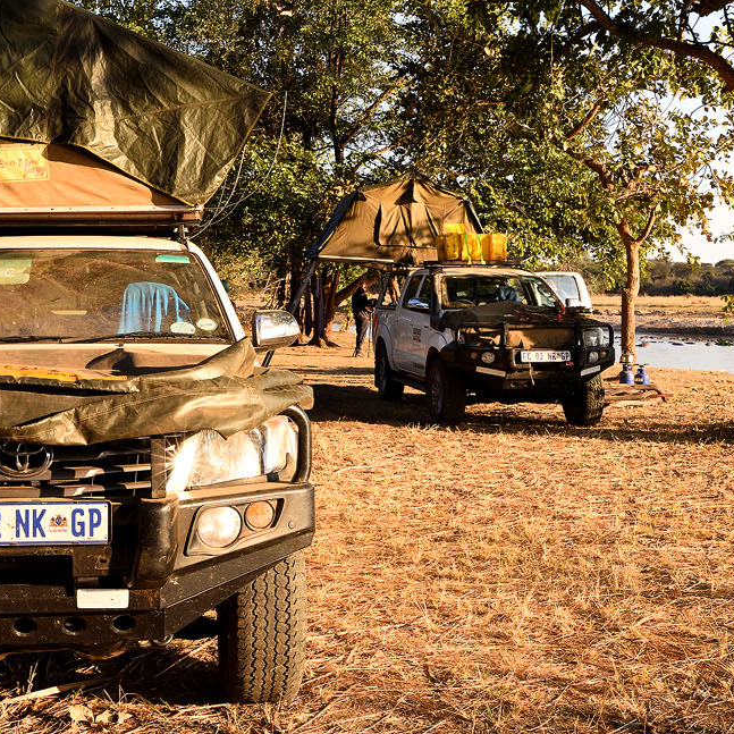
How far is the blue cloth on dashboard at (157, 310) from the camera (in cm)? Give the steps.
Endpoints: (120, 309), (190, 309)
Actual size ≈ 30.0 cm
Size in the image = 190 - 120 = 70 px
Focal length ≈ 1130 px
Depth = focal length * actual size / size in the image = 1130 * 30.0 / 70 = 484.3 cm
